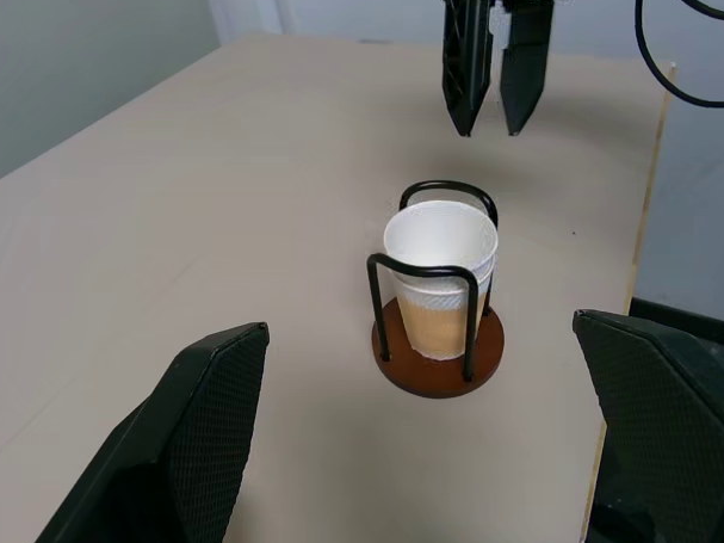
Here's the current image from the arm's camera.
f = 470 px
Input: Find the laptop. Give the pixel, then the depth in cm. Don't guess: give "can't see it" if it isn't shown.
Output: can't see it
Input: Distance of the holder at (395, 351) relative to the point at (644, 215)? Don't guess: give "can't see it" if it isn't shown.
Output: About 27.8 cm, straight-line.
